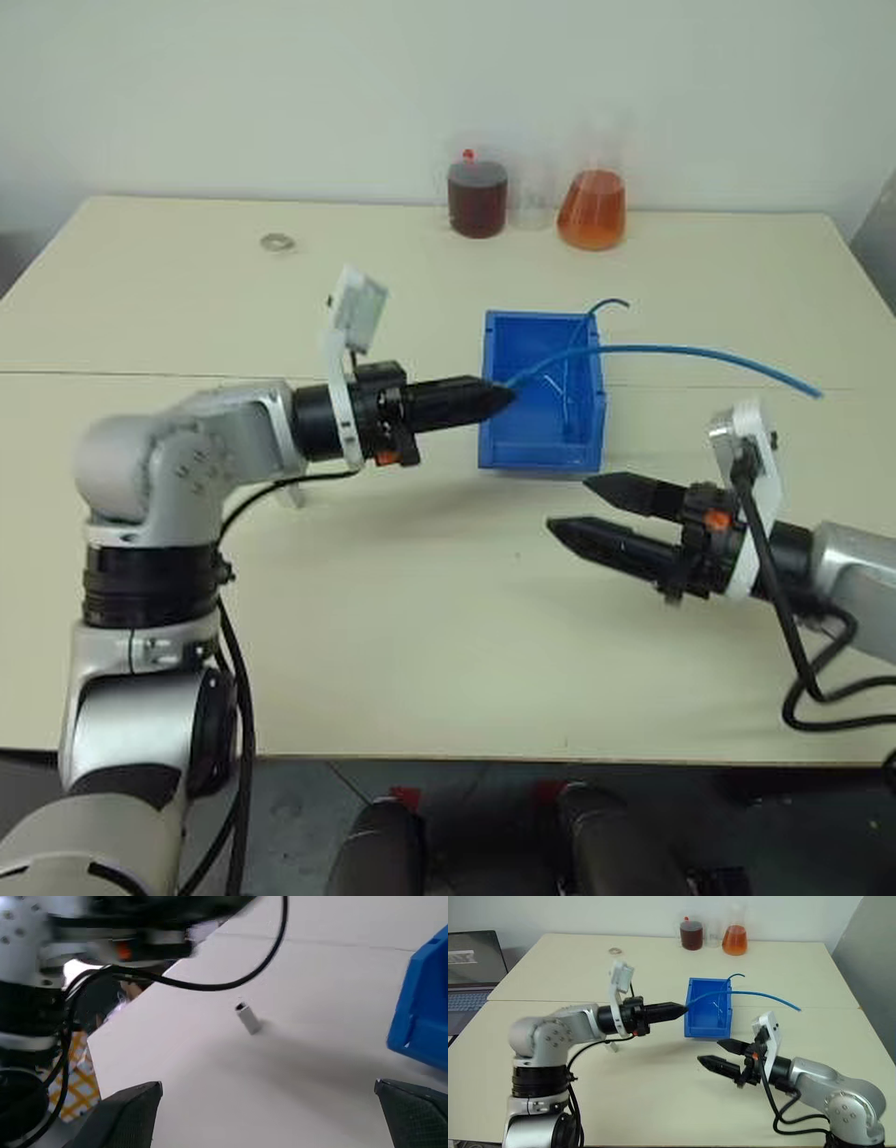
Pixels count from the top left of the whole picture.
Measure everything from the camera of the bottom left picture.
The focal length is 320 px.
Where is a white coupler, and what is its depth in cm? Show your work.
Position in the image: (247, 1018)
Edges: (238, 1003), (257, 1032)
Size in the image = sqrt((257 - 238)^2 + (1032 - 1003)^2) = 35 px
Real size ≈ 4.0 cm
Distance from the camera = focal length * real size / size in the image = 320 * 4.0 / 35 = 36.6 cm
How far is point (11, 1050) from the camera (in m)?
0.259
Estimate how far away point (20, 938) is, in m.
0.225
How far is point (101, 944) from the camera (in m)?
0.199
